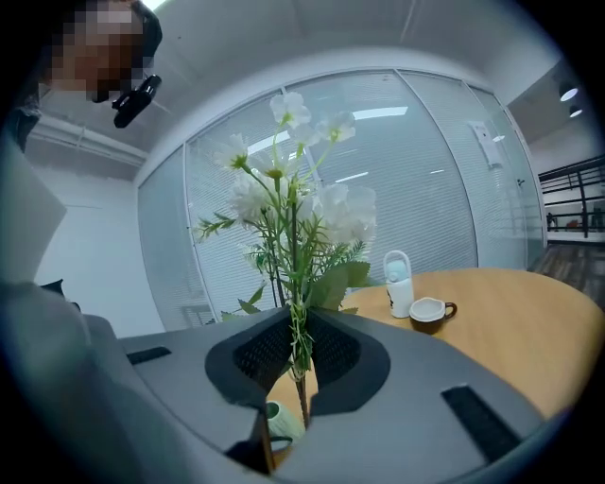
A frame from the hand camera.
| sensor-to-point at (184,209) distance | 104.6 centimetres |
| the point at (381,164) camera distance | 77.9 centimetres |
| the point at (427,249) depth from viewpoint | 74.3 centimetres |
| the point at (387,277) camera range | 41.6 centimetres |
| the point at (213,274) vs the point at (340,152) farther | The point at (213,274) |
